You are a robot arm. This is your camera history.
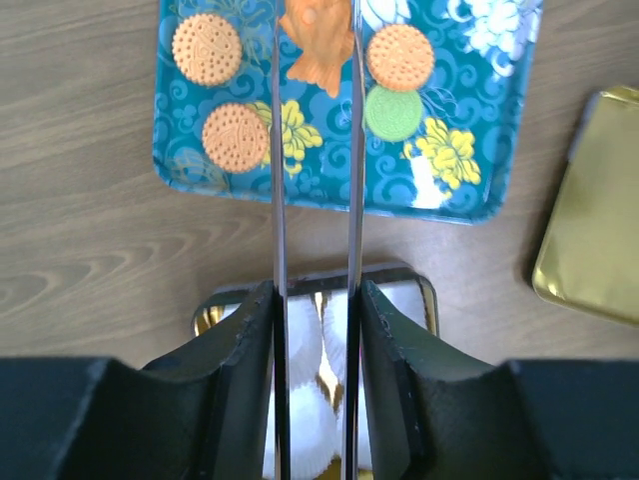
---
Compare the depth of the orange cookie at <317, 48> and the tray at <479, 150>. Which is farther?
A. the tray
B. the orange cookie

A. the tray

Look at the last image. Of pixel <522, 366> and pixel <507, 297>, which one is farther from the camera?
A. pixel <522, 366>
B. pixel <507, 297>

B. pixel <507, 297>

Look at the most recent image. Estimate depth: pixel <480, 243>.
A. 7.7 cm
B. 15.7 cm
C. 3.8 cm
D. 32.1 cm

D. 32.1 cm

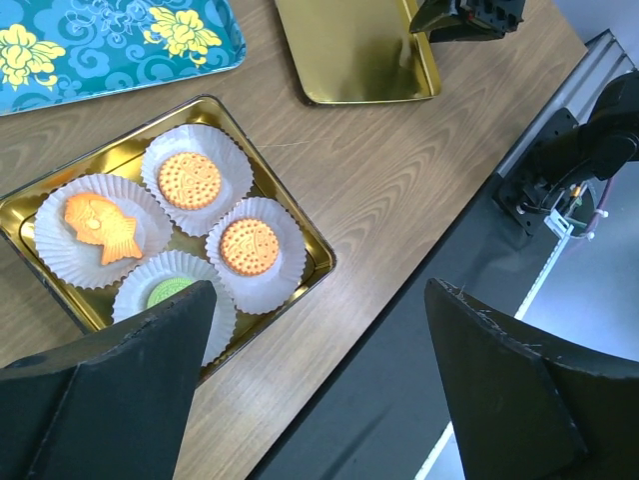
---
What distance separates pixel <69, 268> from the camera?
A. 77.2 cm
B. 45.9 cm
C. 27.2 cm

C. 27.2 cm

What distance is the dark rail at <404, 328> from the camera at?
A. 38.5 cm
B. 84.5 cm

A. 38.5 cm

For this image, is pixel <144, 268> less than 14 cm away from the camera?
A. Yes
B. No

B. No

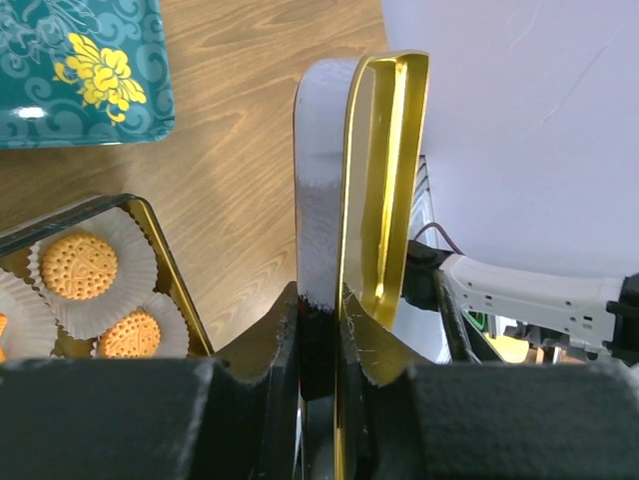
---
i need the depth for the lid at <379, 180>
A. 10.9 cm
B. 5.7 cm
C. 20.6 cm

C. 20.6 cm

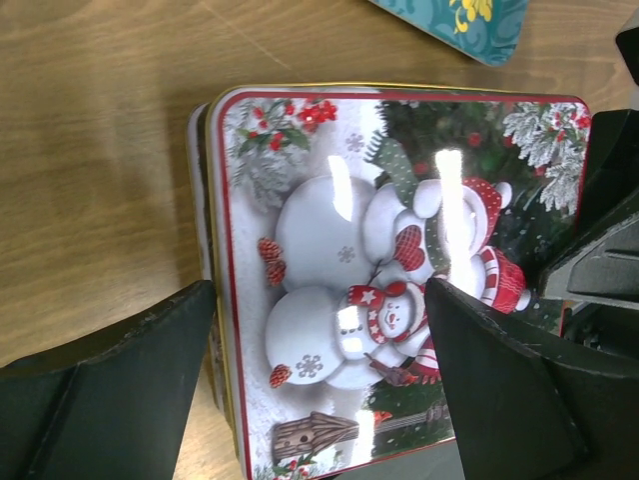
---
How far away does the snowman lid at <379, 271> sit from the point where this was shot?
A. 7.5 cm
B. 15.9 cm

B. 15.9 cm

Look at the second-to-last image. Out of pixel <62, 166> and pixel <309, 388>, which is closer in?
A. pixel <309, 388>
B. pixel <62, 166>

A. pixel <309, 388>

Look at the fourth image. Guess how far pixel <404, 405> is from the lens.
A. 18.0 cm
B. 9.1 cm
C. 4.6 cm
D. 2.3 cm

A. 18.0 cm

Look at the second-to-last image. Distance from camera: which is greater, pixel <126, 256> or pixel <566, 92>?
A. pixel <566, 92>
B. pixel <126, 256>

A. pixel <566, 92>

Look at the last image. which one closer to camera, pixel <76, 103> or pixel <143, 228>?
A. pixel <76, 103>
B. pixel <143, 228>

A. pixel <76, 103>

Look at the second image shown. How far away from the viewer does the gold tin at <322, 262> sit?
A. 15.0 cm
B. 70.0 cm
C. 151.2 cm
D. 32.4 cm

D. 32.4 cm

